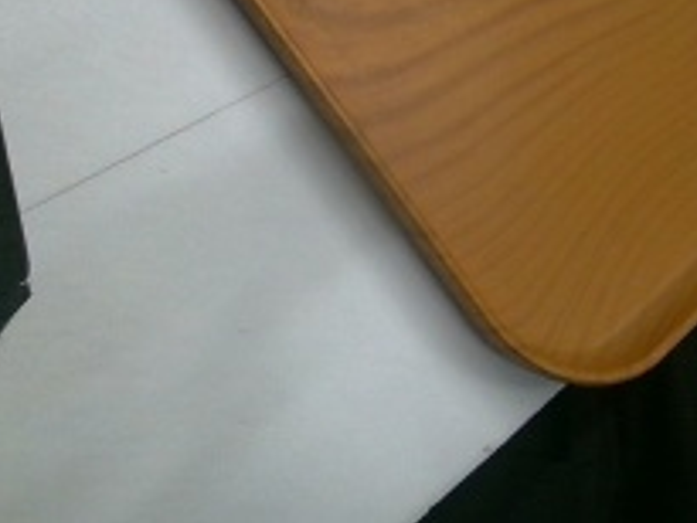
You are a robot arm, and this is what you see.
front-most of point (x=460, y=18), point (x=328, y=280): point (x=328, y=280)
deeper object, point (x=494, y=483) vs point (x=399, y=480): point (x=494, y=483)
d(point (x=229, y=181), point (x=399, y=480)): 8.0cm
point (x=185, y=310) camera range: 16.6cm
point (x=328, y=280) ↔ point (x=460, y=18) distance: 9.1cm
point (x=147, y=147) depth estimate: 17.4cm
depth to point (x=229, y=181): 17.8cm
